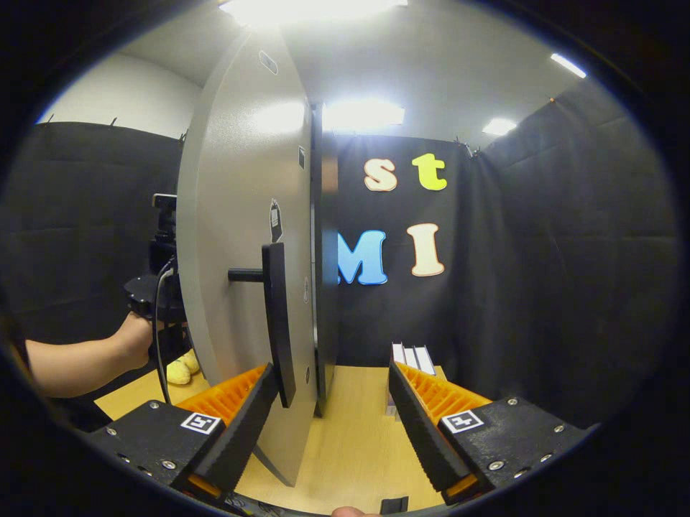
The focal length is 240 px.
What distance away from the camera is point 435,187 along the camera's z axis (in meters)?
1.260

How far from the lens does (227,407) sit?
81 millimetres

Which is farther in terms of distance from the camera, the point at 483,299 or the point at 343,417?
the point at 483,299

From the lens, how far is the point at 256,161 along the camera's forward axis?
196mm

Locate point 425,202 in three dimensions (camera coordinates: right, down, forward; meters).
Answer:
(0.471, -0.371, 1.244)

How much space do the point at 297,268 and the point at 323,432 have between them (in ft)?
1.876

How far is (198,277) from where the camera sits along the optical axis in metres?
0.116

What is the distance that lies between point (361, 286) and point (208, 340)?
1.031 meters

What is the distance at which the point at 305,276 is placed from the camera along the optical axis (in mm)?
434

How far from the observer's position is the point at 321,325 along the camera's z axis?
0.496 metres

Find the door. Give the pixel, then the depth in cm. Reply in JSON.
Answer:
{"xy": [246, 237], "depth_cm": 18.3}

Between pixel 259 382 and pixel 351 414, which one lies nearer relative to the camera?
pixel 259 382

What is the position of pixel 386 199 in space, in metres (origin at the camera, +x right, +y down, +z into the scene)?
(0.238, -0.379, 1.264)

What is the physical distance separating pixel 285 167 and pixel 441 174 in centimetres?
128.5

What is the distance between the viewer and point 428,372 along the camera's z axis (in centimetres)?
46.2

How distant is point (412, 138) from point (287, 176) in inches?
56.83

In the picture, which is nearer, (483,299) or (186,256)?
(186,256)

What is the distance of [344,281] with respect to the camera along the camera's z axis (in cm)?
113.1

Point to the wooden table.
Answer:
(361,445)
